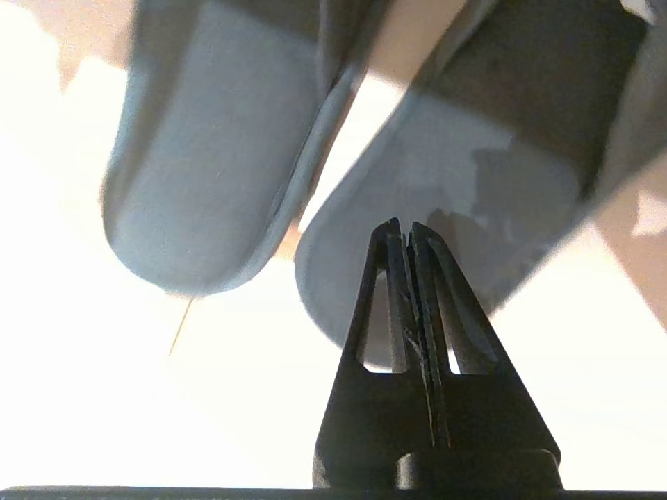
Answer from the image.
- Quick sanity check: point (497, 78) more than 9 cm out from the camera?
- yes
- Tell me how far into the scene point (195, 355) sits, measured from the camera.
- Seen from the camera, point (195, 355) lies at a depth of 28.8 cm.
- Let me know the depth of point (153, 126).
- The range from the camera to point (153, 126) is 18.1 cm.
